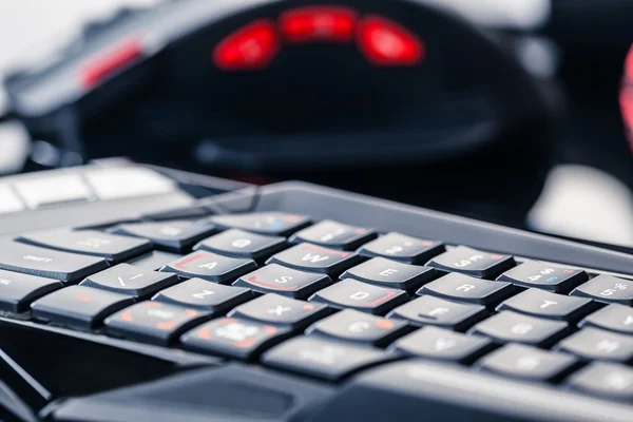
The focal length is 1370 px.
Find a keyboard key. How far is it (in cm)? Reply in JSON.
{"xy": [90, 243], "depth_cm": 26.2}
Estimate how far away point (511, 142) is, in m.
0.371
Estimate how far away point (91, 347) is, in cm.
22.9
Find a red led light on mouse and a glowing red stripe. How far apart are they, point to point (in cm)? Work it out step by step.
Red led light on mouse: pixel (388, 42), depth: about 37.1 cm
Glowing red stripe: pixel (109, 61), depth: about 36.9 cm
Gap across the image: about 7.6 cm
Depth gap = 37.1 - 36.9 = 0.2 cm
Total distance = sqrt(gap across the image^2 + depth gap^2) = sqrt(7.6^2 + 0.2^2) = 7.6 cm
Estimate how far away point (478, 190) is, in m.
0.356
